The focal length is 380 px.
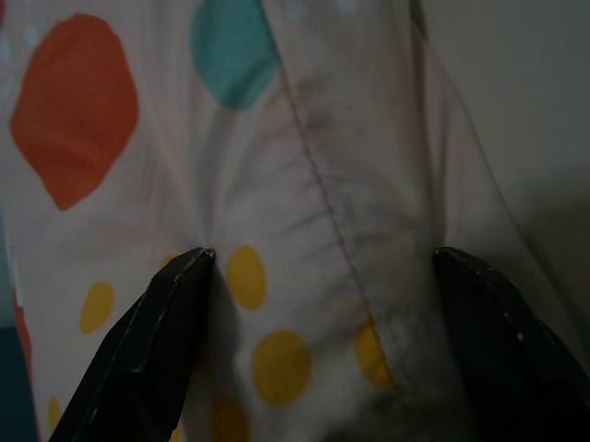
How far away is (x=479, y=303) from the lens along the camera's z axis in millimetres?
81

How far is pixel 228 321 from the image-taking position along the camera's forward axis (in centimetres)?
9.3

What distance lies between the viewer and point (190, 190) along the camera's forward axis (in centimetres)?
10.6

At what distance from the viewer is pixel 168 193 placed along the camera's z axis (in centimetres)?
11.2

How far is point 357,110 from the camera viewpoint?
0.302 feet

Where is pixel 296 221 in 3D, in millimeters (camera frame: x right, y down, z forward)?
(-1, 0, 88)

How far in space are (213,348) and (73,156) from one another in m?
0.085

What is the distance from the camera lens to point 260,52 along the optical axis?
8.9cm

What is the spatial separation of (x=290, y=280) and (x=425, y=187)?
1.75 inches

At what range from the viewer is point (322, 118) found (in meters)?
0.089

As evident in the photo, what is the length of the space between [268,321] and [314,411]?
21mm

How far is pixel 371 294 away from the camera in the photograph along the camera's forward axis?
8.3 cm

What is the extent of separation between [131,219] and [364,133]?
76 millimetres

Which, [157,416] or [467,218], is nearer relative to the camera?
[157,416]

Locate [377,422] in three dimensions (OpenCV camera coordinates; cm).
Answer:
(1.6, 4.2, 7.7)

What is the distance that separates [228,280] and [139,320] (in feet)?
0.082

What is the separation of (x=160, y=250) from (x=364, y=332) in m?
0.067

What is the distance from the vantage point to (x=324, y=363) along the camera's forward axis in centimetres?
8.3

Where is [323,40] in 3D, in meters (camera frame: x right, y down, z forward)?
(0.006, -0.043, 0.089)
